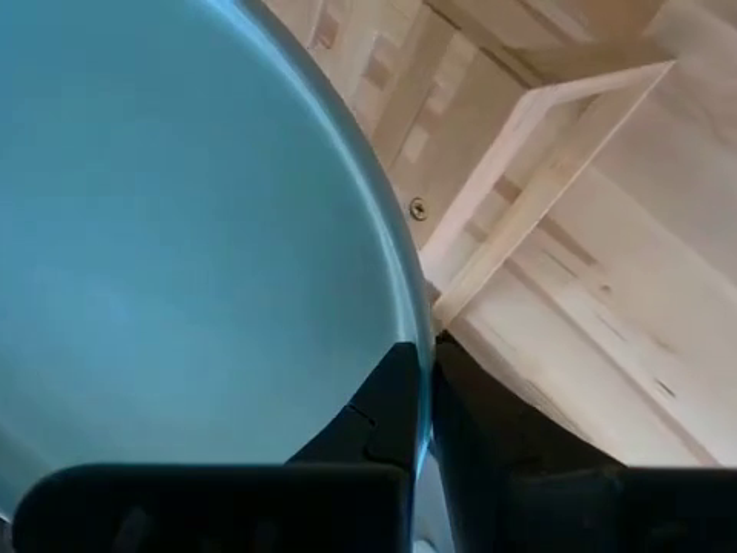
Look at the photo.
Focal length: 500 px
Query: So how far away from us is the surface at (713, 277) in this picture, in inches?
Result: 10.6 in
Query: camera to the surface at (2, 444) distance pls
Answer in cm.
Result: 17.3 cm
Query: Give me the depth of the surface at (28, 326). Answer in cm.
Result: 16.4 cm
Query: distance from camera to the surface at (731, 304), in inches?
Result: 10.5 in
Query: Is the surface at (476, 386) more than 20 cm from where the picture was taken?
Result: no
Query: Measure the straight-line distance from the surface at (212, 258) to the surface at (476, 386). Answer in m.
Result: 0.082 m
